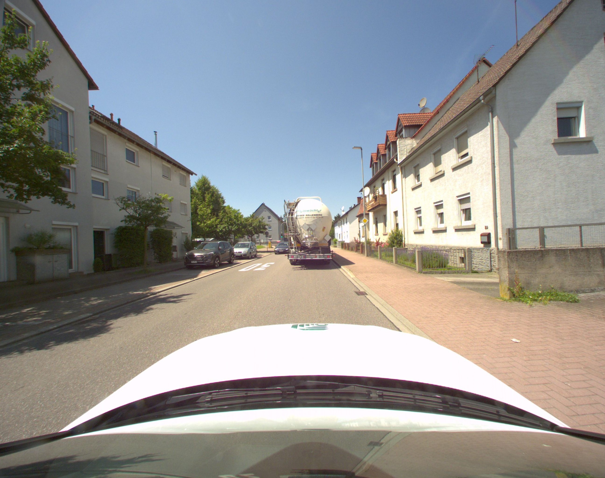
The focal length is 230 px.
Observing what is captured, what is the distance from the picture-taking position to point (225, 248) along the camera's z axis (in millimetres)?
15558

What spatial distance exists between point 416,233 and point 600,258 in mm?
10668

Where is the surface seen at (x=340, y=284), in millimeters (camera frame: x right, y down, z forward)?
(1134, 1572, 7652)

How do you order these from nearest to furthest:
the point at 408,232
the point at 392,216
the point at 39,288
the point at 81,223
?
the point at 39,288 < the point at 81,223 < the point at 408,232 < the point at 392,216

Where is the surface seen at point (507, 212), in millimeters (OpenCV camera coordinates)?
(7507, -923, 8462)

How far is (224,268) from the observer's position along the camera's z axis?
1354 cm

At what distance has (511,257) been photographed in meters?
4.93

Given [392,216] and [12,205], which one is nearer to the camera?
[12,205]

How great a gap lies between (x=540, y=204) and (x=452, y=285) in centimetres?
542

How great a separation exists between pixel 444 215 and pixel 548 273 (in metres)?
7.73

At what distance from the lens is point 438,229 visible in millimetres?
12459

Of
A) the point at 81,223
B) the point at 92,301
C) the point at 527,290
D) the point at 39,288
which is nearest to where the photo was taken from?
the point at 527,290

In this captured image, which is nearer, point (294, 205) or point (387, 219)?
point (294, 205)

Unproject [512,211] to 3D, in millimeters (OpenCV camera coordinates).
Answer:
(7722, -973, 8507)

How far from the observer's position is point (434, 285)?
267 inches

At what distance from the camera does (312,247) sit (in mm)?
14465

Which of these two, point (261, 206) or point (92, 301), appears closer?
point (92, 301)

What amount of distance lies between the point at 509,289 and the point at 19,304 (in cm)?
1202

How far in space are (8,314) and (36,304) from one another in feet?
2.58

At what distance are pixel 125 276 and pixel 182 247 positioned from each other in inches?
441

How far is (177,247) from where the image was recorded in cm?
1791

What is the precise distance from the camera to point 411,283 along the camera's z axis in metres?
7.09

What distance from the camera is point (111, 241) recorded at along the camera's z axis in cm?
1342
